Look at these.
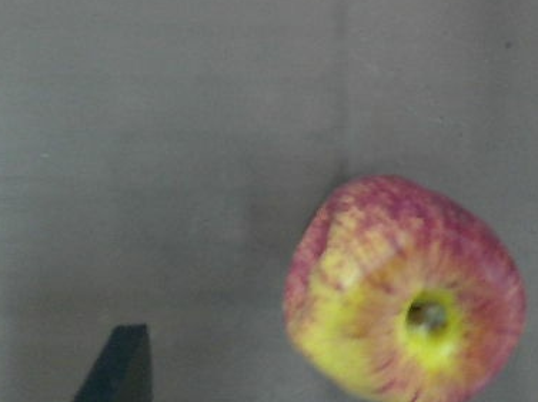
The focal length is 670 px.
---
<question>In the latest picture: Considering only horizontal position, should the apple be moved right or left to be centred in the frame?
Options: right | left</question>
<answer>left</answer>
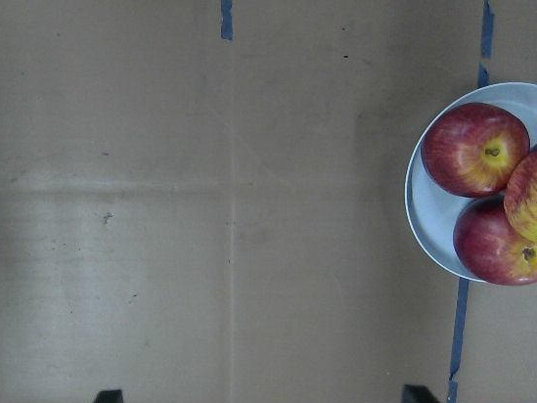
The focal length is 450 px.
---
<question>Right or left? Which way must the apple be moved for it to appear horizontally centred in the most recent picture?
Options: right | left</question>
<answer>left</answer>
